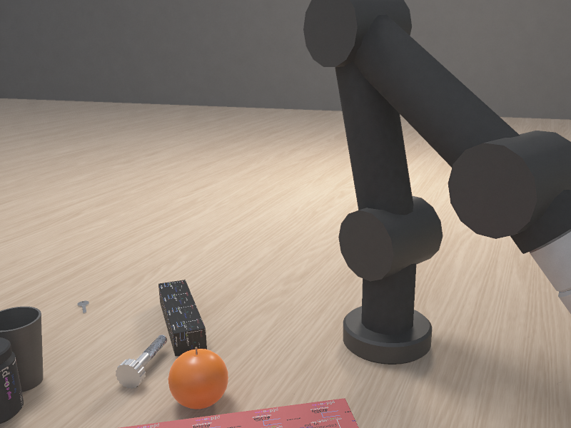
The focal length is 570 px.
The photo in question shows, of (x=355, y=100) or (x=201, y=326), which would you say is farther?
(x=201, y=326)

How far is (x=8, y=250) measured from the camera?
1.304 m

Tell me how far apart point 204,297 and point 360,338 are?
33.9cm

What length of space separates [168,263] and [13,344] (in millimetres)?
481

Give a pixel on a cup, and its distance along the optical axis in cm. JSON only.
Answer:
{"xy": [24, 342], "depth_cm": 75.5}

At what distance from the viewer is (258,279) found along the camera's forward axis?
112.4 centimetres

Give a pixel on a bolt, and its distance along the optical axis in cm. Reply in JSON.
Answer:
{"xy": [135, 369], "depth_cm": 76.8}

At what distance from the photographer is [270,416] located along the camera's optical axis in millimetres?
628

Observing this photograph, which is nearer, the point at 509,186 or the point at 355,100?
the point at 509,186

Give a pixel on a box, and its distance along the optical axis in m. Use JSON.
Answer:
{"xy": [182, 317], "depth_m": 0.891}

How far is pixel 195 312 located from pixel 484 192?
1.645 feet

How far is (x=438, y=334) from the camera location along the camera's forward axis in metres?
0.904

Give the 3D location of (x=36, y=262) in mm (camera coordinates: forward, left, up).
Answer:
(1233, 541, -105)

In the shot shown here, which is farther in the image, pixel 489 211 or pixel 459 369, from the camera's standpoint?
pixel 459 369

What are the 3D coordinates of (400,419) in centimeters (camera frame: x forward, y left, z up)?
(70.9, -14.3, -25.7)

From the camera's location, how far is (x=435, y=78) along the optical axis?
680 mm

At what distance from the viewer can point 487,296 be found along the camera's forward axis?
40.64 inches

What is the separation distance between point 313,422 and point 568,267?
31.6 centimetres

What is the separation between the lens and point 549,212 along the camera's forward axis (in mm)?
589

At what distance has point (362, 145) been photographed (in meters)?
0.787
